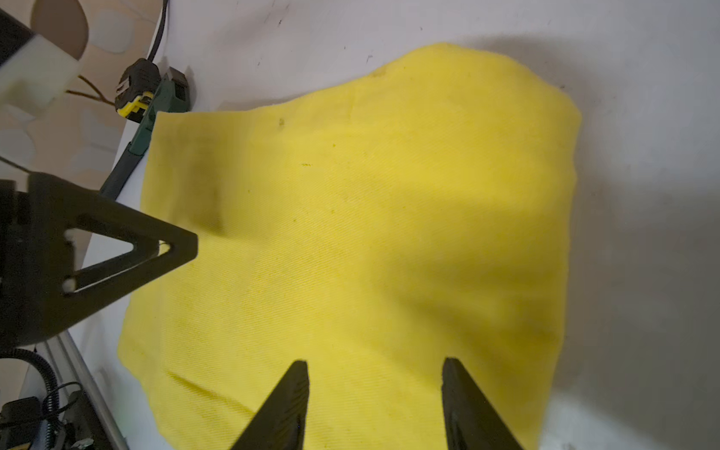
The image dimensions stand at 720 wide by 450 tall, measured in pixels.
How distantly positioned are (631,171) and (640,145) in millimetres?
11

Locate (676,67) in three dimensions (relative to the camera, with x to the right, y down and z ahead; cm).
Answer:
(13.4, -6.2, 11.5)

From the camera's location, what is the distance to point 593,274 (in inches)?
4.75

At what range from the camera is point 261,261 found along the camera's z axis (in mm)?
197

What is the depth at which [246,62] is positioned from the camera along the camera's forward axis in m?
0.294

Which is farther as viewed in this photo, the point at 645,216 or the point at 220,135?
the point at 220,135

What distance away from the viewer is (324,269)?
168 millimetres

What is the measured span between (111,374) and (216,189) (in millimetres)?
275

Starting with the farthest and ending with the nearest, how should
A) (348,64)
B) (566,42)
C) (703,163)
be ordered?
(348,64) → (566,42) → (703,163)

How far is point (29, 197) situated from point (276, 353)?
140mm

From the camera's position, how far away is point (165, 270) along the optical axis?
186 mm

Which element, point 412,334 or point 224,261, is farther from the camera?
point 224,261

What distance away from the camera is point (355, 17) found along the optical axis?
0.220m

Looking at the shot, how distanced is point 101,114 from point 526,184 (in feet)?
2.244

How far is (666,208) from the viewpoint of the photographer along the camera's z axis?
0.111 m

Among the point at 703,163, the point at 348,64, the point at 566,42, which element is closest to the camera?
the point at 703,163

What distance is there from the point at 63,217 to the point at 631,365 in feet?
0.864

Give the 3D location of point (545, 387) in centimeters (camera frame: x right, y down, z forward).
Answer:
(7.6, 6.2, 11.7)

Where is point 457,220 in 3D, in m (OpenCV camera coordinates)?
(0.045, -0.002, 0.131)

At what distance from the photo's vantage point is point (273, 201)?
199 millimetres

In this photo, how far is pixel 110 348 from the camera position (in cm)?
35.7

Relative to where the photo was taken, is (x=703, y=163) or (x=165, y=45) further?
(x=165, y=45)

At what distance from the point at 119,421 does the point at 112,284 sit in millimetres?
251
